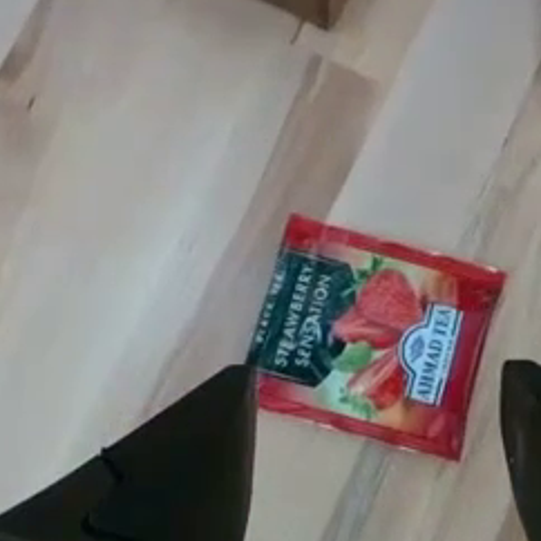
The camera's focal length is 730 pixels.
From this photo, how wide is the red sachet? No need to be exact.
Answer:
74 mm
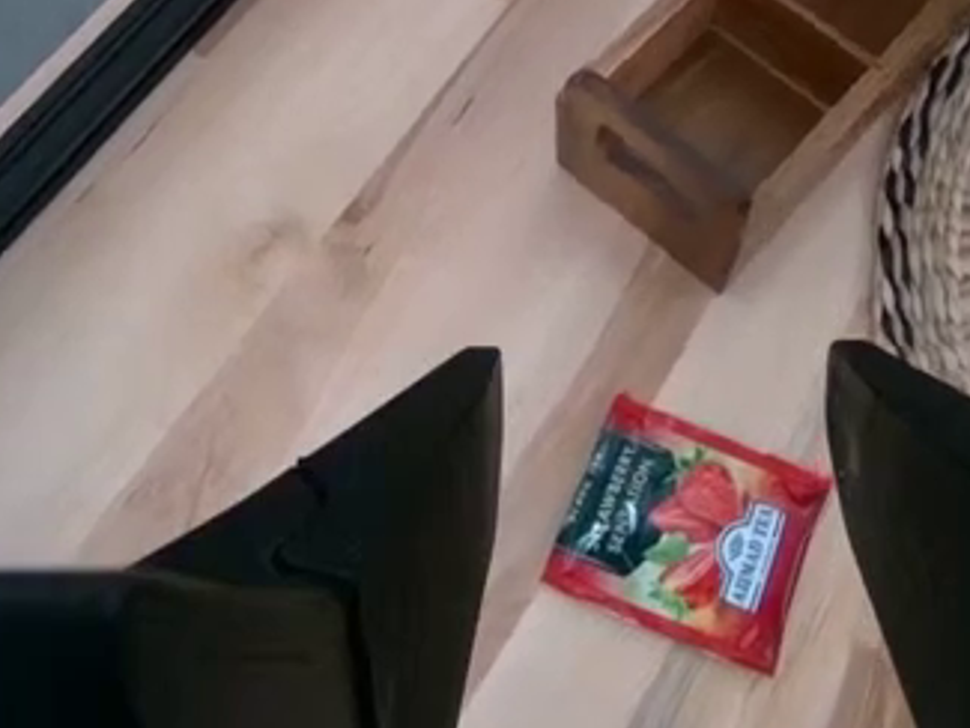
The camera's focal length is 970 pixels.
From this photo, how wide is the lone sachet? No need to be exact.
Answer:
74 mm
